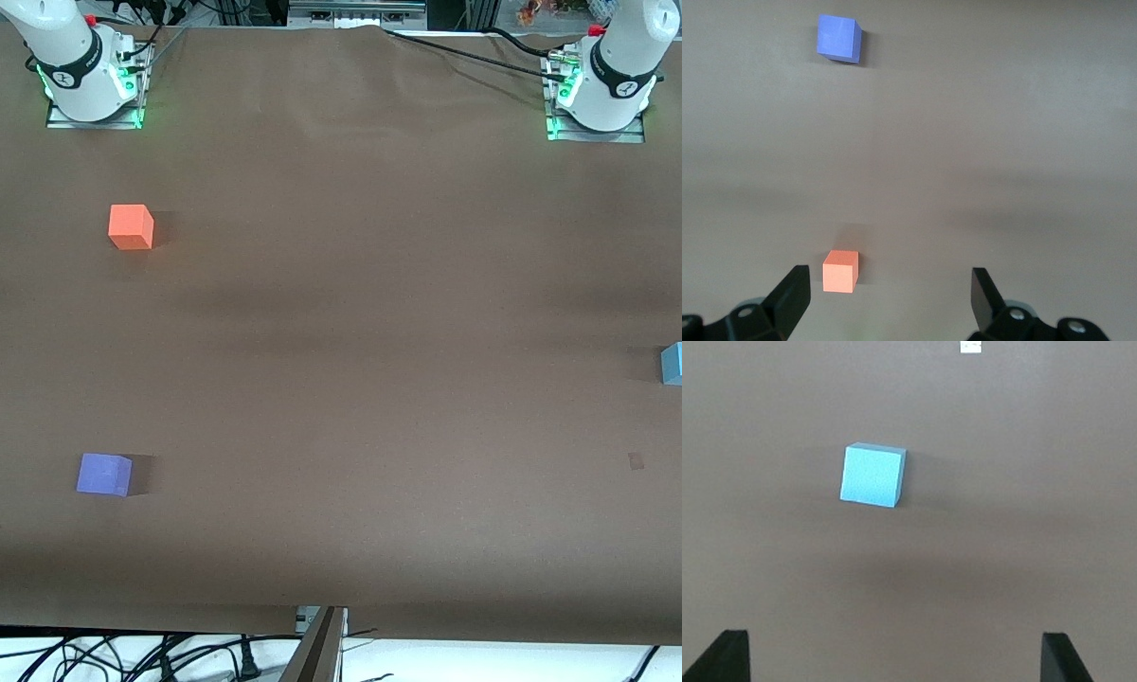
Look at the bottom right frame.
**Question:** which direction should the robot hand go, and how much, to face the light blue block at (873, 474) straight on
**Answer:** left by 2.0 inches and up by 0.3 inches

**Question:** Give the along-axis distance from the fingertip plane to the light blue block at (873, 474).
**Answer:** 14.7 inches

